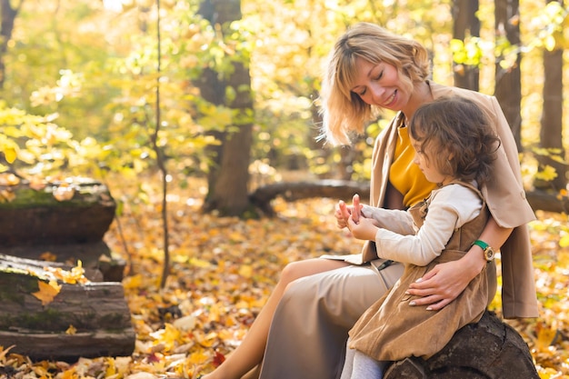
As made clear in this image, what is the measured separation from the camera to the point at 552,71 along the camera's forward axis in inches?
346

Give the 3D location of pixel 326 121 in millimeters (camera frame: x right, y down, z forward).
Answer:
(218, -351, 2973)

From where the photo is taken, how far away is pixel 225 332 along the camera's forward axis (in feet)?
12.3

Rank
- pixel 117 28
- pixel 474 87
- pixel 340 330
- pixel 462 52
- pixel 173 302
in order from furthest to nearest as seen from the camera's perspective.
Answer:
pixel 117 28 > pixel 474 87 > pixel 173 302 > pixel 462 52 > pixel 340 330

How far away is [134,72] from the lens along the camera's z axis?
4582mm

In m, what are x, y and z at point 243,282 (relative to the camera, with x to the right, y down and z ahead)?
(-0.38, 0.86, 5.33)

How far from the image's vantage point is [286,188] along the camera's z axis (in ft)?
27.8

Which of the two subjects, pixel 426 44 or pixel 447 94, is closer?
pixel 447 94

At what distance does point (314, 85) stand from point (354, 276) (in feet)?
9.30

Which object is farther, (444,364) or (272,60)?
(272,60)

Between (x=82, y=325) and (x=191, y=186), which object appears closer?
(x=82, y=325)

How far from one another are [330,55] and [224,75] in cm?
531

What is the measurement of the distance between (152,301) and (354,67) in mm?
2604

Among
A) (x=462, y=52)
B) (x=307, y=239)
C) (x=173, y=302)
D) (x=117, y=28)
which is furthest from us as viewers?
(x=117, y=28)

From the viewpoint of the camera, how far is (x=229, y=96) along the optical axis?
20.7 feet

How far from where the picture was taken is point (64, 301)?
3.02 m

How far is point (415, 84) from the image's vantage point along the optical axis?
271 cm

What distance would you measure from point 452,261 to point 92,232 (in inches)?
126

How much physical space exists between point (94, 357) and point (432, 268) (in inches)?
74.0

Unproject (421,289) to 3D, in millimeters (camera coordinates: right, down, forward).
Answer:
(477, 348, 2010)

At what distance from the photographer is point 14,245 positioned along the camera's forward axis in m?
4.26

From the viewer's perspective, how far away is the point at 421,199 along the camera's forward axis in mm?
2592

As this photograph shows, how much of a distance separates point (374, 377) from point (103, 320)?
161cm
